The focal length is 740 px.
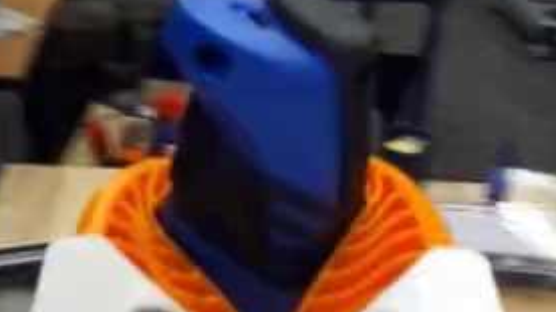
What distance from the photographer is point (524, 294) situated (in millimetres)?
878

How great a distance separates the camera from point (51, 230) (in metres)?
0.89

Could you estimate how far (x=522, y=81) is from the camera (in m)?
3.69

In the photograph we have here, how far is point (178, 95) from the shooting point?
4.545 ft

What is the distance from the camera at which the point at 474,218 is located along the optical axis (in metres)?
0.95

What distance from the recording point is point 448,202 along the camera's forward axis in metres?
0.98

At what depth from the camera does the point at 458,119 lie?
3.26 meters

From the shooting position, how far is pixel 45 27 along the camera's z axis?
1.78 metres
